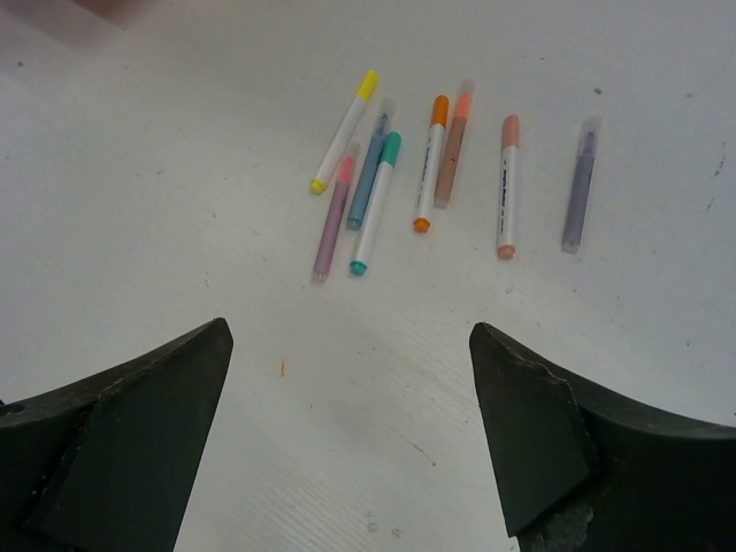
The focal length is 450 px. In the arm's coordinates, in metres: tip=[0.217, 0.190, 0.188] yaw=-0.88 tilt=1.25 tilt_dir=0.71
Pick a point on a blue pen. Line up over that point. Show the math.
Blue pen: at (363, 189)
Where the gripper would land: (375, 395)
Gap right in the image ≈ -0.008 m
Gap up in the image ≈ 0.155 m
Image right, in the arm's axes = (cos(yaw), sin(yaw)) = (cos(-0.88), sin(-0.88)) = (0.637, -0.771)
Image up, in the arm's axes = (-sin(yaw), cos(yaw)) = (0.771, 0.637)
Move = gap right * image right + gap up * image up = -0.008 * (0.637, -0.771) + 0.155 * (0.771, 0.637) = (0.114, 0.105) m
New position = tip + move = (0.217, 0.190) + (0.114, 0.105) = (0.331, 0.295) m
Length of the move = sqrt(0.114^2 + 0.105^2) = 0.155 m
Already lined up (within 0.02 m)? 0.155 >= 0.02, so no
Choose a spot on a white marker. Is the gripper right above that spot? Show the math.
White marker: at (369, 230)
Where the gripper would land: (375, 395)
Gap right in the image ≈ -0.004 m
Gap up in the image ≈ 0.120 m
Image right, in the arm's axes = (cos(yaw), sin(yaw)) = (cos(-0.88), sin(-0.88)) = (0.637, -0.771)
Image up, in the arm's axes = (-sin(yaw), cos(yaw)) = (0.771, 0.637)
Move = gap right * image right + gap up * image up = -0.004 * (0.637, -0.771) + 0.120 * (0.771, 0.637) = (0.090, 0.080) m
New position = tip + move = (0.217, 0.190) + (0.090, 0.080) = (0.307, 0.270) m
Length of the move = sqrt(0.090^2 + 0.080^2) = 0.120 m
Lined up (within 0.02 m)? 0.120 >= 0.02, so no
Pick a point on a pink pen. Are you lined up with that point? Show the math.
Pink pen: at (320, 270)
Where the gripper would land: (375, 395)
Gap right in the image ≈ -0.040 m
Gap up in the image ≈ 0.088 m
Image right, in the arm's axes = (cos(yaw), sin(yaw)) = (cos(-0.88), sin(-0.88)) = (0.637, -0.771)
Image up, in the arm's axes = (-sin(yaw), cos(yaw)) = (0.771, 0.637)
Move = gap right * image right + gap up * image up = -0.040 * (0.637, -0.771) + 0.088 * (0.771, 0.637) = (0.042, 0.087) m
New position = tip + move = (0.217, 0.190) + (0.042, 0.087) = (0.259, 0.277) m
Length of the move = sqrt(0.042^2 + 0.087^2) = 0.097 m
Lined up (within 0.02 m)? 0.097 >= 0.02, so no
